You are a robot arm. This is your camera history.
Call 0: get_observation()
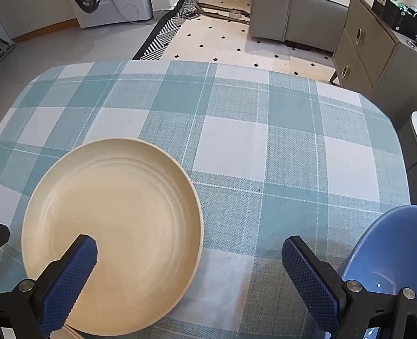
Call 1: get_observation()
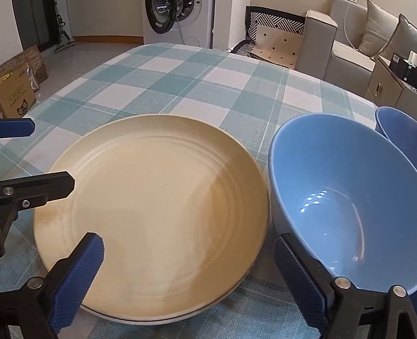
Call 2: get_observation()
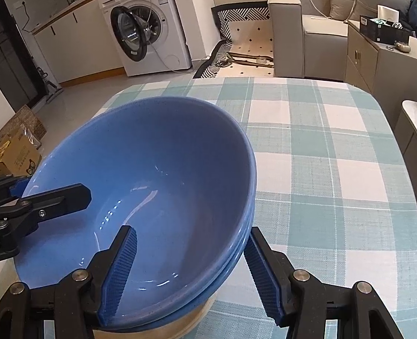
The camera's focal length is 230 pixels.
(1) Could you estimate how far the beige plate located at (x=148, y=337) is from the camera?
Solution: Estimated at 16.5 centimetres.
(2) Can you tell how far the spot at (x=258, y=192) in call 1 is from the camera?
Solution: The camera is 17.8 centimetres from the spot at (x=258, y=192) in call 1.
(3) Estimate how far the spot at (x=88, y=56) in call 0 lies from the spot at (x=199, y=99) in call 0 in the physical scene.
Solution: About 127.6 centimetres, straight-line.
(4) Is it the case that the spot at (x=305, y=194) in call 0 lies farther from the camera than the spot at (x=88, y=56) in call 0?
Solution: no
